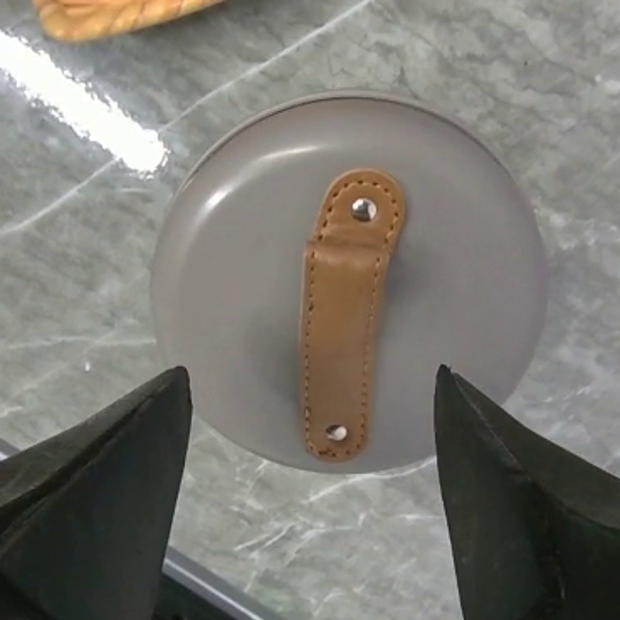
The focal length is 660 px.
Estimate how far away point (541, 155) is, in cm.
31.7
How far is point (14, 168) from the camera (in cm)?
33.2
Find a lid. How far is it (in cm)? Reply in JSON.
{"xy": [456, 293], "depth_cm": 16.7}
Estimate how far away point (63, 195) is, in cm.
33.6
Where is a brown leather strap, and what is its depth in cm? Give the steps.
Location: (362, 214)
Endpoints: (303, 307), (377, 319)
Apparent size = √((377 − 303)² + (319 − 307)²) = 75 px
Actual size ≈ 1.8 cm
Depth = focal length × actual size / apparent size = 660 × 1.8 / 75 = 15.8 cm
